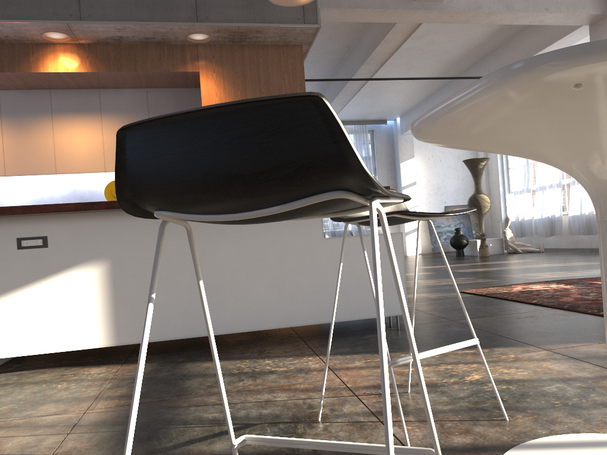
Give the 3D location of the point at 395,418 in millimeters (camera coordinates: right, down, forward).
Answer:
(245, 635, 1854)

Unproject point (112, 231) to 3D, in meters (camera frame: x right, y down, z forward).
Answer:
(-1.27, -0.04, 3.13)

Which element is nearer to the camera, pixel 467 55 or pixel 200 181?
pixel 200 181

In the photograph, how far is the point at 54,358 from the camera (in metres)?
3.43

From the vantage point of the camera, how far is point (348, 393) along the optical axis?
219 centimetres

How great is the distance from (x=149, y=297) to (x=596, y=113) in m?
0.90

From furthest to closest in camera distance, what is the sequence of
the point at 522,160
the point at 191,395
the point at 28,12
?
1. the point at 522,160
2. the point at 28,12
3. the point at 191,395

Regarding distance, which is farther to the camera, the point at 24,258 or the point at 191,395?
the point at 24,258

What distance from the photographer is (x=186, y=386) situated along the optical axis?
2.49 m

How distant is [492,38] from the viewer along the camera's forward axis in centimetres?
925

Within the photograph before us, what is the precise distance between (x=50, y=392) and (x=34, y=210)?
1022 millimetres

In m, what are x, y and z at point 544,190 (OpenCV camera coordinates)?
(5.43, -1.21, 13.05)

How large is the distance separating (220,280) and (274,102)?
272 centimetres

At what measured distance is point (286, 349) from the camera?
3.19m

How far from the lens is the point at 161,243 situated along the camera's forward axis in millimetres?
823

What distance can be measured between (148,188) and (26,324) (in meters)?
2.78

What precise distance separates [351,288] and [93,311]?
158cm

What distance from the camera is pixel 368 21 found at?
6620mm

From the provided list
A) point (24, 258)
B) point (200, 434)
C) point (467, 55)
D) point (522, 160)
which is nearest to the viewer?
point (200, 434)

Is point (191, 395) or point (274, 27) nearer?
point (191, 395)

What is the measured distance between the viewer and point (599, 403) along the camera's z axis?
1.86 m

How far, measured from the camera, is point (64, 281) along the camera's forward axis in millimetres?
3069

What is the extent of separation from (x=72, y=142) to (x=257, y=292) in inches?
137
